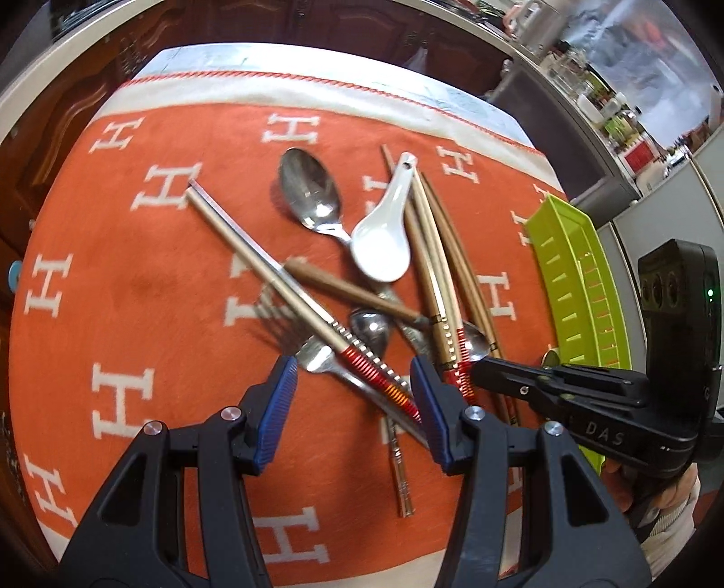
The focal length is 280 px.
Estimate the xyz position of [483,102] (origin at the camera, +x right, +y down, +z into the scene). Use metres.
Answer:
(0.248, -0.350, 0.410)

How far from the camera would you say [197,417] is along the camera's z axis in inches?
4.64

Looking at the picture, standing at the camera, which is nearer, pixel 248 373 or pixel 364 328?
pixel 248 373

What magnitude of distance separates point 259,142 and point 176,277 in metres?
0.128

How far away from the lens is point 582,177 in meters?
0.544

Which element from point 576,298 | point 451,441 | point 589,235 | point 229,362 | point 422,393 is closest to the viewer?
point 451,441

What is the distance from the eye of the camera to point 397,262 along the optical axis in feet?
0.573

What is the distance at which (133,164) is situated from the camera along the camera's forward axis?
155mm

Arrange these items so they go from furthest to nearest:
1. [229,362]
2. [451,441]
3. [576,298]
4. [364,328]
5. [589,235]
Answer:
[589,235] > [576,298] > [364,328] > [229,362] > [451,441]

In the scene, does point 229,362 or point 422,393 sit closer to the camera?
point 422,393

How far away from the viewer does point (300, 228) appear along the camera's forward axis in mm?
179

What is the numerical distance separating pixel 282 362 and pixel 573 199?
84.2 centimetres

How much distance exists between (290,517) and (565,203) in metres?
0.381

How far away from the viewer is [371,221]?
18.5 centimetres

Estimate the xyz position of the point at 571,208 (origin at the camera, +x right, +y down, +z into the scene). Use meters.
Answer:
(0.260, -0.091, 0.251)

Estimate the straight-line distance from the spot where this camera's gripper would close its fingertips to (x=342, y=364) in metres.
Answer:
0.023

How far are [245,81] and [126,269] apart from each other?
23.1 centimetres

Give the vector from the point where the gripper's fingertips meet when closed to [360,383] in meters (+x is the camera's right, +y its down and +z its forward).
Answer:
(0.004, 0.020, 0.018)

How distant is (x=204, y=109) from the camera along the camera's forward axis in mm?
195

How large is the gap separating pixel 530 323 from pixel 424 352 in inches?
4.85

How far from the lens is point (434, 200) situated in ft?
0.728

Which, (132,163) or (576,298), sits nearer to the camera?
(132,163)

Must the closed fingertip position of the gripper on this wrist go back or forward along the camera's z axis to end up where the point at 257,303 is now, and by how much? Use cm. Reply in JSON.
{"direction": "forward", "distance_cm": 2.1}

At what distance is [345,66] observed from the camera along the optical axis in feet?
0.989

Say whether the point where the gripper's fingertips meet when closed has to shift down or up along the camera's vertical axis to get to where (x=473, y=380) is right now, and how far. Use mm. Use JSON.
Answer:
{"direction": "down", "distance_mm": 26}

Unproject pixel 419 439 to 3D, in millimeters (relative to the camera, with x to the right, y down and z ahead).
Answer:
(40, 95, 148)

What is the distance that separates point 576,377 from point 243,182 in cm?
26.2
